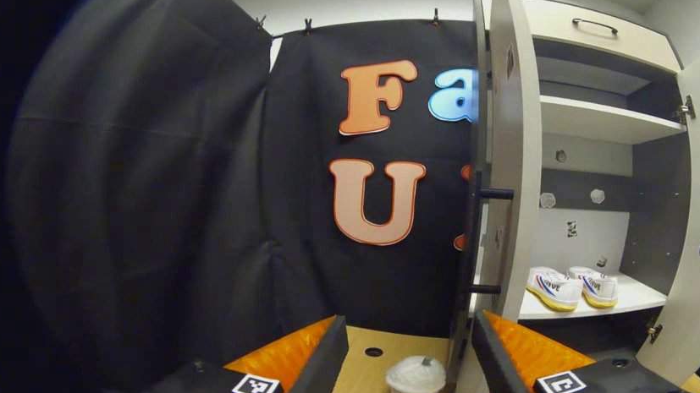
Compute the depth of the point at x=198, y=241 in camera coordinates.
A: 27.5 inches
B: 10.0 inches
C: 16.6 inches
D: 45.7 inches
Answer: A
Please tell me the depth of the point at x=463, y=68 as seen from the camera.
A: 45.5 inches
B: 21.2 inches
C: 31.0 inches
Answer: C
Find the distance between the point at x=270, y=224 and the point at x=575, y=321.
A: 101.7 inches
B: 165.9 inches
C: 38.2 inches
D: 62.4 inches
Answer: C
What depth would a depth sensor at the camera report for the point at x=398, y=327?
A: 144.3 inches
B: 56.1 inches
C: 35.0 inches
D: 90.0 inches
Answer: C
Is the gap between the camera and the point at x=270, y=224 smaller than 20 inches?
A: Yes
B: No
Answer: B
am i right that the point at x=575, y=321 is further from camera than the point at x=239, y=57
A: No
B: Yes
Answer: A
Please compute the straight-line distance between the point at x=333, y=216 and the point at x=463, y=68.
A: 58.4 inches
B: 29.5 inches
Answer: B
